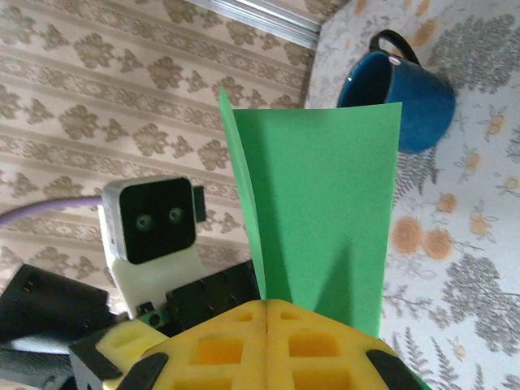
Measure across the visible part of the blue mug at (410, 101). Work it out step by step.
Physical span ≈ 11.0 cm
Endpoints: (357, 63), (447, 127)
Span in pixels = √((447 − 357)² + (127 − 63)²) = 110 px
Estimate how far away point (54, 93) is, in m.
0.601
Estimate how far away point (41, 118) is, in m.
0.597
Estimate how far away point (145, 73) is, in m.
0.644
